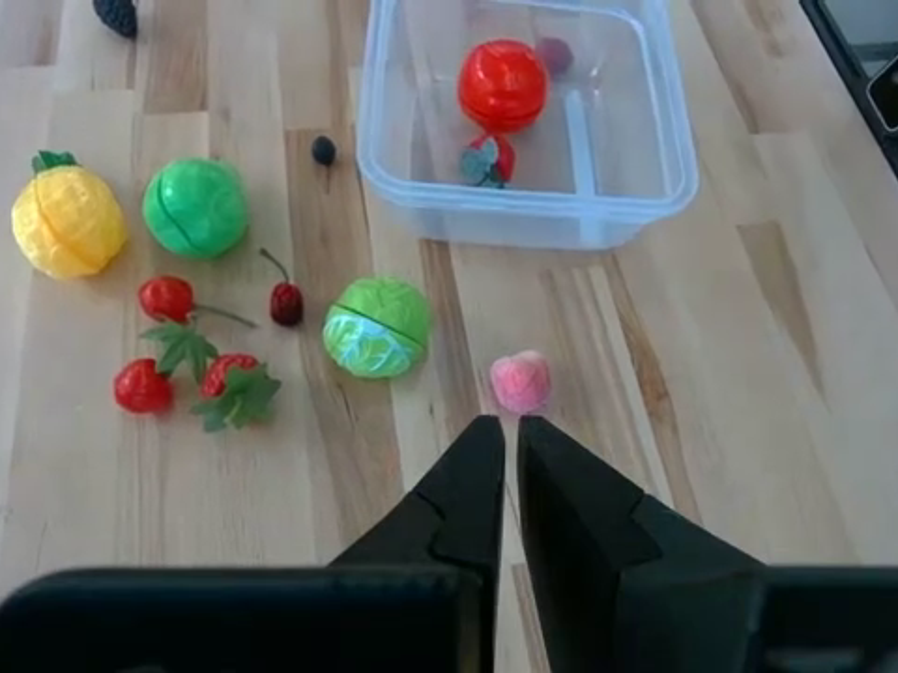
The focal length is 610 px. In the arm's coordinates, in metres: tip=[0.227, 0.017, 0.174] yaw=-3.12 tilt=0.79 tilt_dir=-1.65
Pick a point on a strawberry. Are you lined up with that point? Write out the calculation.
Strawberry: pixel (242, 389)
Where the gripper would land if lowered straight down: (450, 558)
Error right in the picture ≈ -0.099 m
Error up in the picture ≈ 0.073 m
Picture right, in the arm's axes = (cos(yaw), sin(yaw)) = (cos(-3.12), sin(-3.12)) = (-1.000, -0.022)
Picture up, in the arm's axes = (-sin(yaw), cos(yaw)) = (0.022, -1.000)
Move = error right × picture right + error up × picture up = -0.099 × (-1.000, -0.022) + 0.073 × (0.022, -1.000) = (0.101, -0.071) m
Target = tip + move = (0.227, 0.017) + (0.101, -0.071) = (0.328, -0.054) m
Length of the move = √(0.101² + (-0.071)²) = 0.123 m
Lined up (within 0.02 m)? 0.123 ≥ 0.02, so no
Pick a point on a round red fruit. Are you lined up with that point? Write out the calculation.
Round red fruit: pixel (143, 386)
Where the gripper would land if lowered straight down: (450, 558)
Error right in the picture ≈ -0.146 m
Error up in the picture ≈ 0.074 m
Picture right, in the arm's axes = (cos(yaw), sin(yaw)) = (cos(-3.12), sin(-3.12)) = (-1.000, -0.022)
Picture up, in the arm's axes = (-sin(yaw), cos(yaw)) = (0.022, -1.000)
Move = error right × picture right + error up × picture up = -0.146 × (-1.000, -0.022) + 0.074 × (0.022, -1.000) = (0.148, -0.071) m
Target = tip + move = (0.227, 0.017) + (0.148, -0.071) = (0.375, -0.054) m
Length of the move = √(0.148² + (-0.071)²) = 0.164 m
Lined up (within 0.02 m)? 0.164 ≥ 0.02, so no
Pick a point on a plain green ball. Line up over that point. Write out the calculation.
Plain green ball: pixel (195, 202)
Where the gripper would land if lowered straight down: (450, 558)
Error right in the picture ≈ -0.131 m
Error up in the picture ≈ 0.163 m
Picture right, in the arm's axes = (cos(yaw), sin(yaw)) = (cos(-3.12), sin(-3.12)) = (-1.000, -0.022)
Picture up, in the arm's axes = (-sin(yaw), cos(yaw)) = (0.022, -1.000)
Move = error right × picture right + error up × picture up = -0.131 × (-1.000, -0.022) + 0.163 × (0.022, -1.000) = (0.135, -0.160) m
Target = tip + move = (0.227, 0.017) + (0.135, -0.160) = (0.362, -0.143) m
Length of the move = √(0.135² + (-0.160)²) = 0.209 m
Already lined up (within 0.02 m)? 0.209 ≥ 0.02, so no
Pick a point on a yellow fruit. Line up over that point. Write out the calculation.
Yellow fruit: pixel (68, 215)
Where the gripper would land if lowered straight down: (450, 558)
Error right in the picture ≈ -0.188 m
Error up in the picture ≈ 0.150 m
Picture right, in the arm's axes = (cos(yaw), sin(yaw)) = (cos(-3.12), sin(-3.12)) = (-1.000, -0.022)
Picture up, in the arm's axes = (-sin(yaw), cos(yaw)) = (0.022, -1.000)
Move = error right × picture right + error up × picture up = -0.188 × (-1.000, -0.022) + 0.150 × (0.022, -1.000) = (0.191, -0.146) m
Target = tip + move = (0.227, 0.017) + (0.191, -0.146) = (0.418, -0.129) m
Length of the move = √(0.191² + (-0.146)²) = 0.240 m
Already lined up (within 0.02 m)? 0.240 ≥ 0.02, so no
